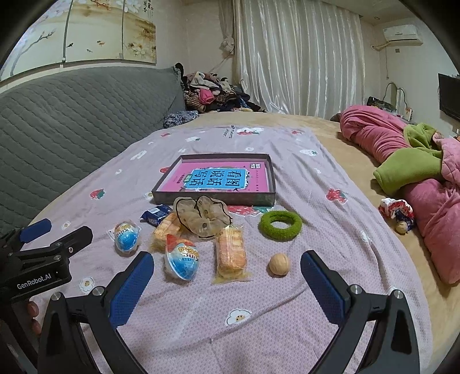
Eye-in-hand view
Along the camera's axes, how far is it from the small blue wrapper seen at (157, 214) to the blue title panel seen at (218, 177) in each of left/right, up/down and forward/back? Round it. Right by 12 cm, up by 10 cm and forward by 15 cm.
Tell me whether the shallow dark tray seen at (244, 198) needs to go down or up in the image to reach the walnut. Down.
To put the shallow dark tray seen at (244, 198) where the small blue wrapper is, should it go right or left in the photo? Left.
Which is it in the photo: is the walnut to the left or to the right of the small blue wrapper? Right.
Please state how far the blue title panel seen at (218, 177) has to travel left/right, up/down and forward/back, in directions relative to the camera, to get to the beige scrunchie seen at (203, 217). Round it. Left by 2 cm, down by 10 cm and back by 18 cm.
Can you confirm whether the beige scrunchie is narrower than 20 cm? Return a boolean. True
